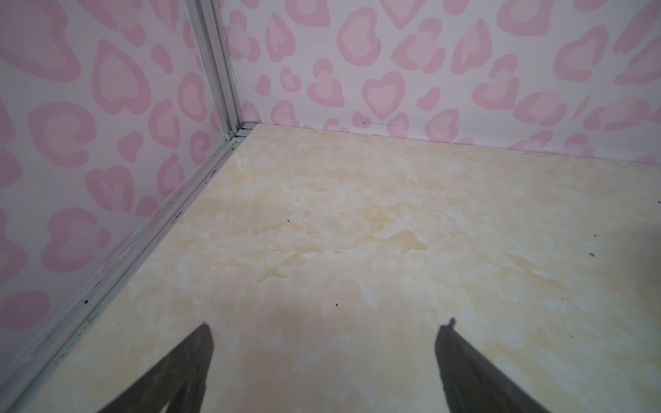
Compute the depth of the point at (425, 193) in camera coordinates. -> 30.8 centimetres
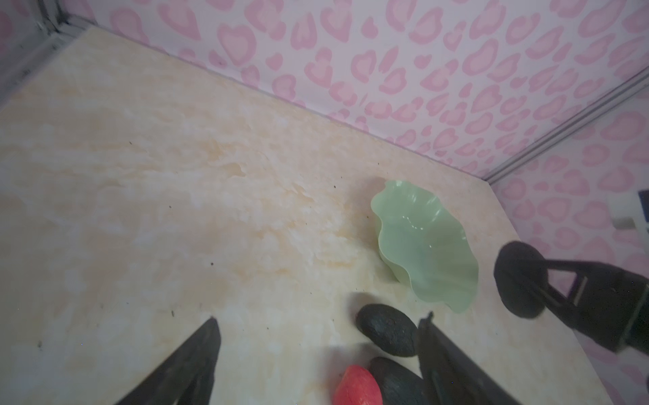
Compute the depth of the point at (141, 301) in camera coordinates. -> 23.4 centimetres
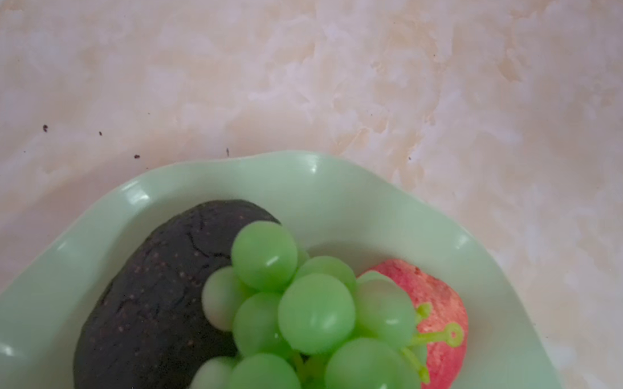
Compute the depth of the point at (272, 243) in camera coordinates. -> 10.1 centimetres
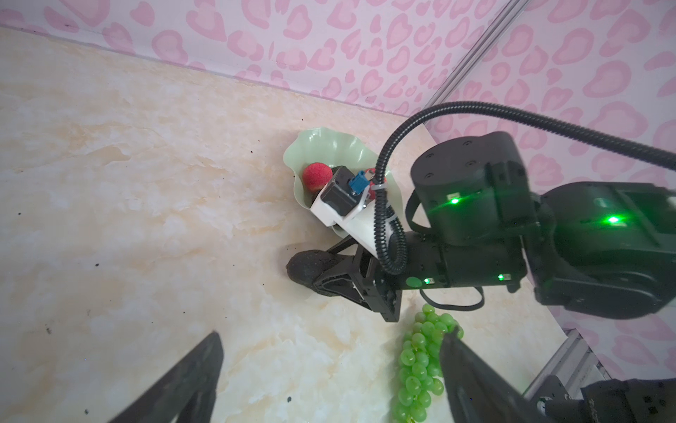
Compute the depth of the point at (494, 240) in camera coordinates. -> 18.3 centimetres
